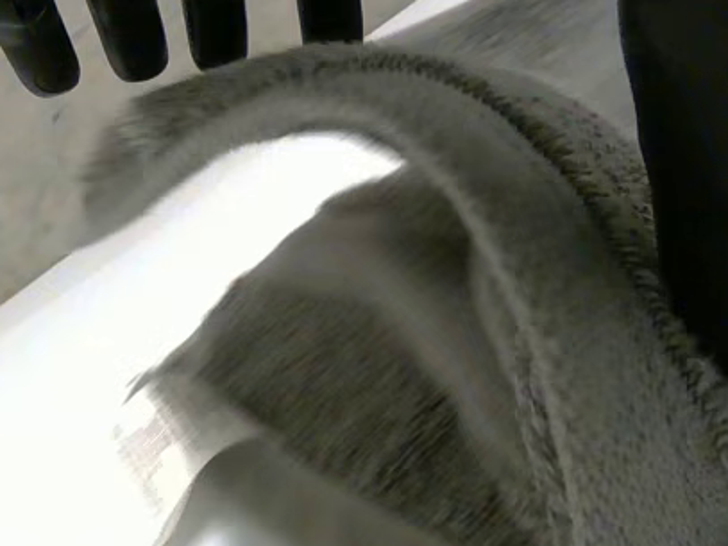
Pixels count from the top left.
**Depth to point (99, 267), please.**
0.501 m

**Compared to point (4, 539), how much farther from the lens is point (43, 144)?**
0.295 m

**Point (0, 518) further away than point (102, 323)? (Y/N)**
N

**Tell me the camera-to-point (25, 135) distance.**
0.544 m

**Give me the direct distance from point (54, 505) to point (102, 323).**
0.155 m

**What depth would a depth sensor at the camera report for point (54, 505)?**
0.255 m

